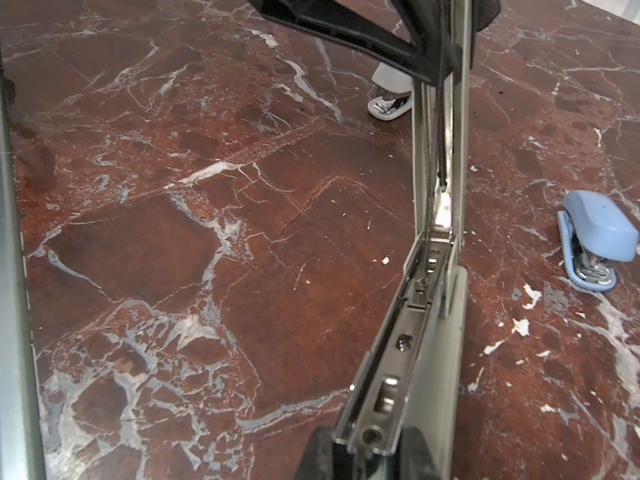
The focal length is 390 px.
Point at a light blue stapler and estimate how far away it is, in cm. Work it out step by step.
Pixel: (599, 236)
Edges: (562, 244), (638, 235)
Size in the image = √((638 − 562)² + (244 − 235)²) = 77 px
Real size ≈ 4.4 cm
Depth = focal length × real size / size in the image = 390 × 4.4 / 77 = 22.3 cm
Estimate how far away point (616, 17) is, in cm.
54.5
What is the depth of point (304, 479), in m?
0.071
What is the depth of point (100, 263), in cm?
22.4
